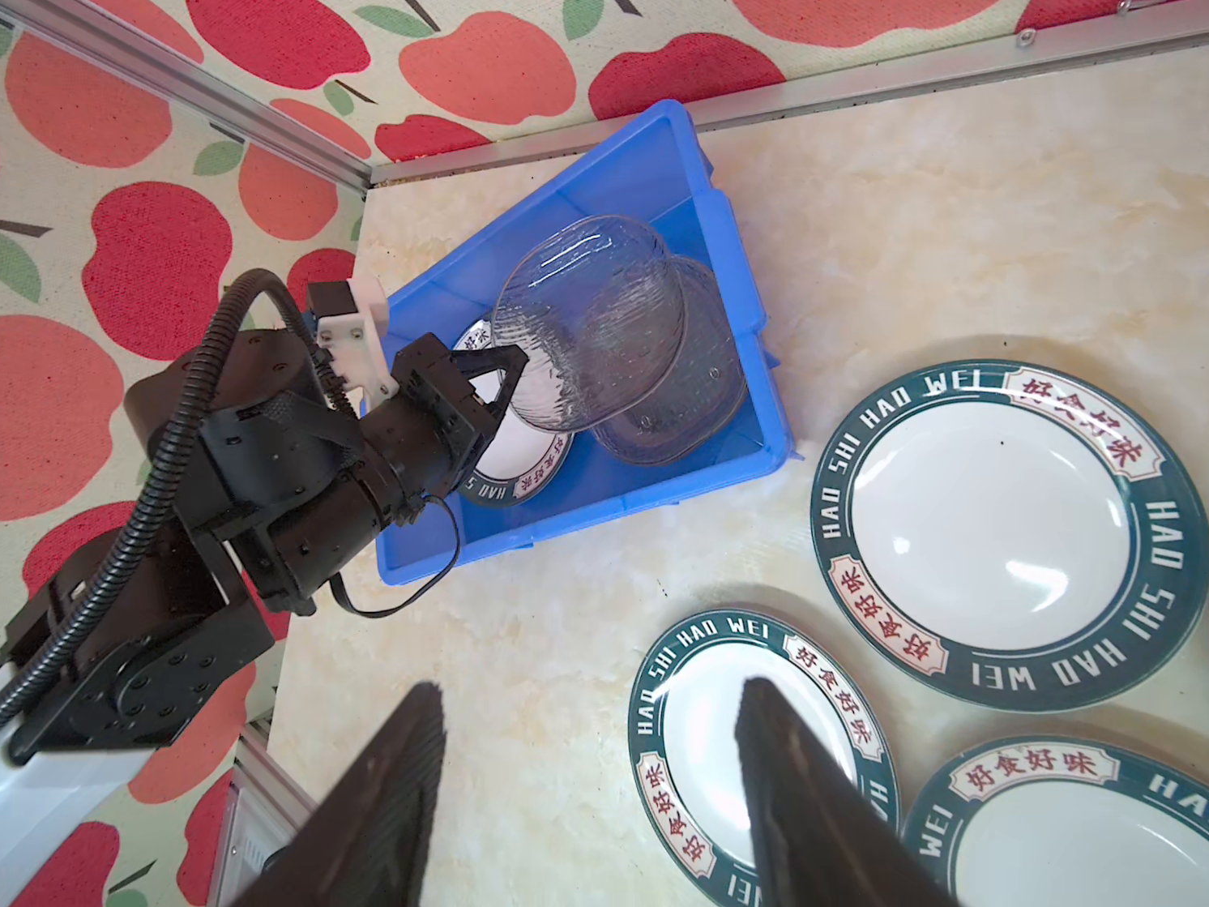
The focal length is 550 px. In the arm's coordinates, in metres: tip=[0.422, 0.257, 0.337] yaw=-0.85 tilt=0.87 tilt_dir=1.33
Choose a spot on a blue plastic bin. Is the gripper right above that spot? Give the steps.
Blue plastic bin: at (642, 176)
Going straight down, the gripper lands at: (856, 572)
Gap right in the image ≈ -0.114 m
Gap up in the image ≈ 0.272 m
Image right, in the arm's axes = (cos(yaw), sin(yaw)) = (cos(-0.85), sin(-0.85)) = (0.660, -0.751)
Image up, in the arm's axes = (-sin(yaw), cos(yaw)) = (0.751, 0.660)
Move = gap right × image right + gap up × image up = -0.114 × (0.660, -0.751) + 0.272 × (0.751, 0.660) = (0.129, 0.265) m
New position = tip + move = (0.422, 0.257) + (0.129, 0.265) = (0.551, 0.522) m
Length of the move = √(0.129² + 0.265²) = 0.295 m
Lined up (within 0.02 m)? 0.295 ≥ 0.02, so no
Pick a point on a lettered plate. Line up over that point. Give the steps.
Lettered plate: at (1047, 821)
Going straight down, the gripper lands at: (856, 572)
Gap right in the image ≈ 0.079 m
Gap up in the image ≈ -0.119 m
Image right, in the arm's axes = (cos(yaw), sin(yaw)) = (cos(-0.85), sin(-0.85)) = (0.660, -0.751)
Image up, in the arm's axes = (-sin(yaw), cos(yaw)) = (0.751, 0.660)
Move = gap right × image right + gap up × image up = 0.079 × (0.660, -0.751) + (-0.119) × (0.751, 0.660) = (-0.037, -0.138) m
New position = tip + move = (0.422, 0.257) + (-0.037, -0.138) = (0.385, 0.119) m
Length of the move = √((-0.037)² + (-0.138)²) = 0.143 m
Lined up before moving (within 0.02 m)? 0.143 ≥ 0.02, so no
